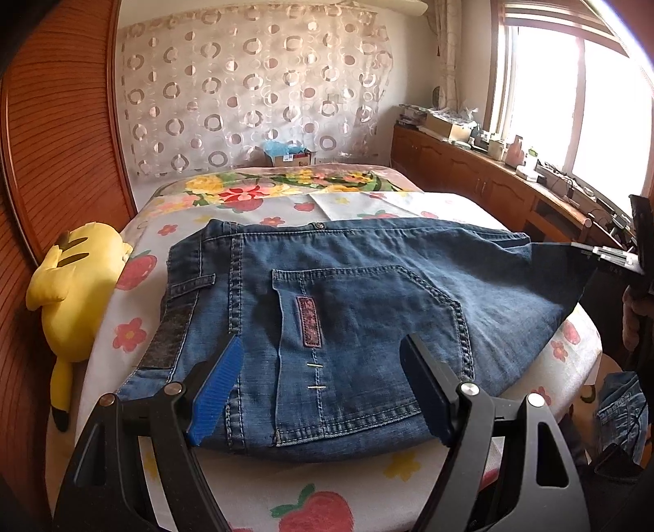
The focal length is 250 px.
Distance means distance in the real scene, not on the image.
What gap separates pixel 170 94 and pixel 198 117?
0.334 metres

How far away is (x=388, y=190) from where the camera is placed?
1.279m

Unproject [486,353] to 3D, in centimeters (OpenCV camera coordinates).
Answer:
(13.7, 6.8, 16.7)

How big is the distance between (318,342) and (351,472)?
10.2 cm

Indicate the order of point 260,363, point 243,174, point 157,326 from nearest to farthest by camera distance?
point 260,363
point 157,326
point 243,174

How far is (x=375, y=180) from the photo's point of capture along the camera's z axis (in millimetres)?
1362

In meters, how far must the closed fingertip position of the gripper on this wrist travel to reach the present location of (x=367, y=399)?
0.062

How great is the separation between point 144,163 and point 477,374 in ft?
7.734

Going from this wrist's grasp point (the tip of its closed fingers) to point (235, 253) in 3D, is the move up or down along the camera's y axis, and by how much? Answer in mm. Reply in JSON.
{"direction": "up", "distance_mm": 53}

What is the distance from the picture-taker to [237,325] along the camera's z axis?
0.186 metres

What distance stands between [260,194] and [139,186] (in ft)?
4.861

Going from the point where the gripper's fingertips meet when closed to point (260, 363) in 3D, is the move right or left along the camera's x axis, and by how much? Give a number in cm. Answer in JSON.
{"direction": "left", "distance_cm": 4.2}

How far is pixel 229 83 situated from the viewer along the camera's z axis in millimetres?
1427

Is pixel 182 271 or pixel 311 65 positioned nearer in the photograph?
pixel 182 271

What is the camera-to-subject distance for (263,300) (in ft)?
0.675

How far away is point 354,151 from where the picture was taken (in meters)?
2.049

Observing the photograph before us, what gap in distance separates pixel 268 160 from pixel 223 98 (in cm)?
66.5

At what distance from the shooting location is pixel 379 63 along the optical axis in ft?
5.126

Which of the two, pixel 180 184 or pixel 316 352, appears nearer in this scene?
pixel 316 352

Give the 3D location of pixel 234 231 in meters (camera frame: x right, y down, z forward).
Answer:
(-0.089, -0.042, 0.247)

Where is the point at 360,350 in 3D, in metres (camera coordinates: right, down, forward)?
(0.030, 0.059, 0.183)

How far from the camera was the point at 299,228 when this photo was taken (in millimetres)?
263

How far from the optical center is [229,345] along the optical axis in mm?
99

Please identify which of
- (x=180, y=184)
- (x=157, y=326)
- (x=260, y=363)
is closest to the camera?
(x=260, y=363)

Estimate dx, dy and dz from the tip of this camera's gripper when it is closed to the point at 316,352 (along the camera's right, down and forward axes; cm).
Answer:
(-0.4, 2.4, 4.9)

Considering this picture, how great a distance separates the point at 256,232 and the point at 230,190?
1018mm
